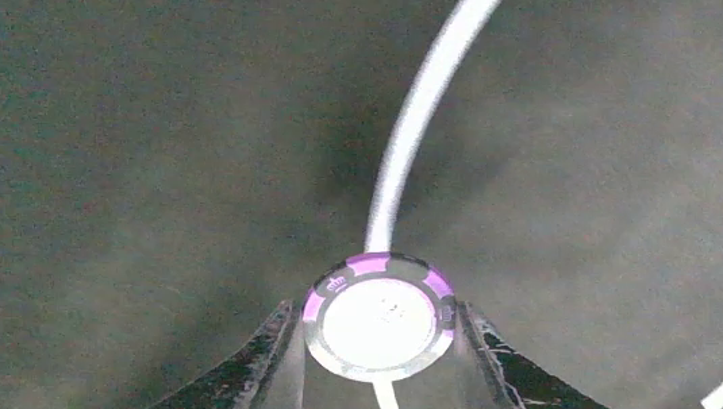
**What's the depth to the black felt mat located at (87, 165)?**
6.3 inches

**What's the depth to the point at (397, 93)?**
6.2 inches

**What's the depth to the purple-edged chip located at (379, 313)?**
5.6 inches

